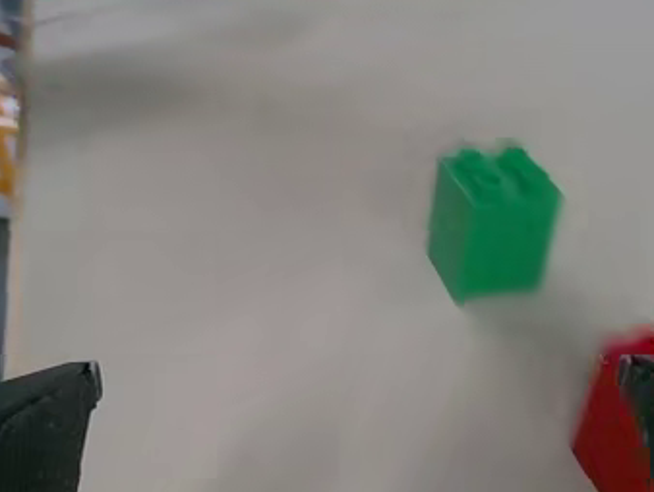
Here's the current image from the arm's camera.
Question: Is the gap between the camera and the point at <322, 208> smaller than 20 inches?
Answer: Yes

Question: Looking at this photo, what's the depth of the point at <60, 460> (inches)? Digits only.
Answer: 3.5

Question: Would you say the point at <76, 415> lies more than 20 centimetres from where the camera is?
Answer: No

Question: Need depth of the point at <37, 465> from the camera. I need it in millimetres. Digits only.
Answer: 80

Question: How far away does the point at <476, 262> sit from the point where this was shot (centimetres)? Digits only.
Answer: 24.9

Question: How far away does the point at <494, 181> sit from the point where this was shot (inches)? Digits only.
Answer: 9.8

